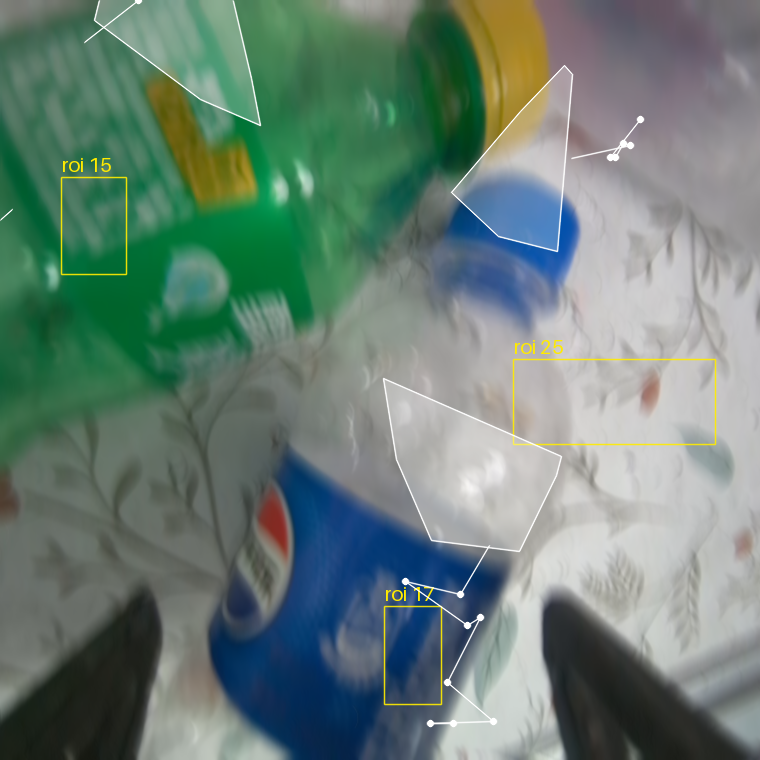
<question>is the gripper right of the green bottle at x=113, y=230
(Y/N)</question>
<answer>Y</answer>
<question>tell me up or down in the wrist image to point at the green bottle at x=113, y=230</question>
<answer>up</answer>
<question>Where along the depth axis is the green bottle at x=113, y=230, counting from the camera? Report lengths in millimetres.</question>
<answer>58</answer>
